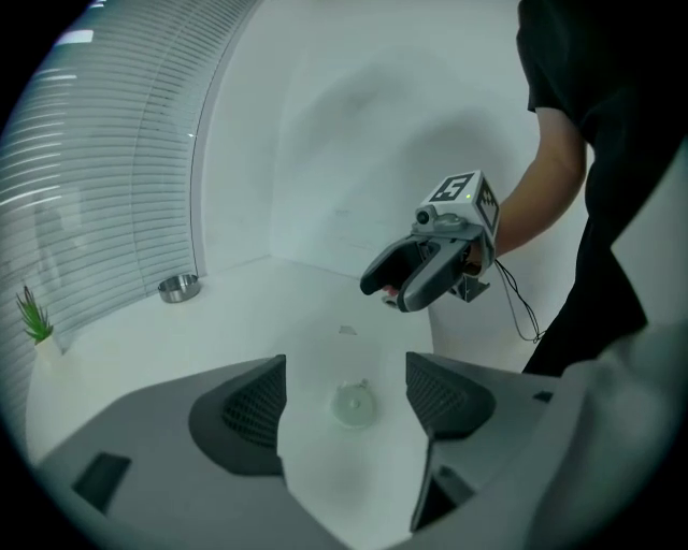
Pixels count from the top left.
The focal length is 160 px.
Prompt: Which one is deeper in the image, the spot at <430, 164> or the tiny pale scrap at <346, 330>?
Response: spot at <430, 164>

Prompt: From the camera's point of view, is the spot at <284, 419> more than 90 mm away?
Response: Yes

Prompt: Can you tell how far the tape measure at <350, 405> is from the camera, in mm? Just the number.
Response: 164

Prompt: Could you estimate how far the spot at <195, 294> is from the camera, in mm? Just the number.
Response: 315

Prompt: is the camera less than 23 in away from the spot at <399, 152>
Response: Yes

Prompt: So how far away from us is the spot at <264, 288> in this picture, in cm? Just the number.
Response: 40.7

